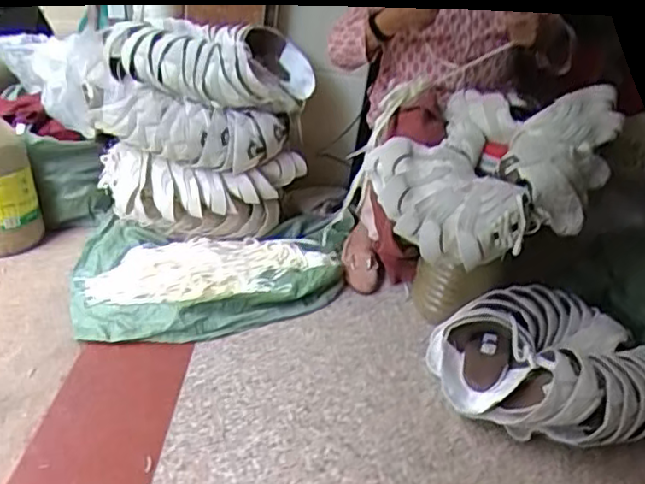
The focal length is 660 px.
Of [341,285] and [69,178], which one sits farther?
[69,178]

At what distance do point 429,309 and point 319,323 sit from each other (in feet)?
0.782

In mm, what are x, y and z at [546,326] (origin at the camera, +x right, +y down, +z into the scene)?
(435, 164, 1309)

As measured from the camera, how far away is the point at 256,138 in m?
1.422

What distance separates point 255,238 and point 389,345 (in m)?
0.423

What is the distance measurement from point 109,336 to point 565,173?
95.6 centimetres

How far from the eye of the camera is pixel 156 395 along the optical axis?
119.0cm

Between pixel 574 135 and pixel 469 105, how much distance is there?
22.1 cm

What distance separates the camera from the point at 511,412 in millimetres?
1195

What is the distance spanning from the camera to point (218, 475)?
42.04 inches

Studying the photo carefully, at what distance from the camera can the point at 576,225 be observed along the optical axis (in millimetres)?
1336

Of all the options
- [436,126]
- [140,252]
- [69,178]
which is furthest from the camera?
[69,178]

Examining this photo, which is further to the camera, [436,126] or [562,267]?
[562,267]

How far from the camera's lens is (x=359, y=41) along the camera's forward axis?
1434 millimetres

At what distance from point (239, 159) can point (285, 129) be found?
0.147 meters

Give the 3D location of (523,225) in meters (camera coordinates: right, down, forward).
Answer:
(0.369, -0.031, 1.237)

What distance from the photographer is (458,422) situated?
1.234m

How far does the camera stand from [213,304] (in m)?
1.408

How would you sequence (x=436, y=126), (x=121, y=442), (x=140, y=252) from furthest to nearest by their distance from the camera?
(x=140, y=252), (x=436, y=126), (x=121, y=442)

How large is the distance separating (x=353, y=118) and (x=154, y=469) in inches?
38.59

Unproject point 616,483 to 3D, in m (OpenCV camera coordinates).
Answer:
(0.507, 0.418, 1.170)

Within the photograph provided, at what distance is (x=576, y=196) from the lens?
1298 mm

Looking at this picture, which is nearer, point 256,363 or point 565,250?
point 256,363
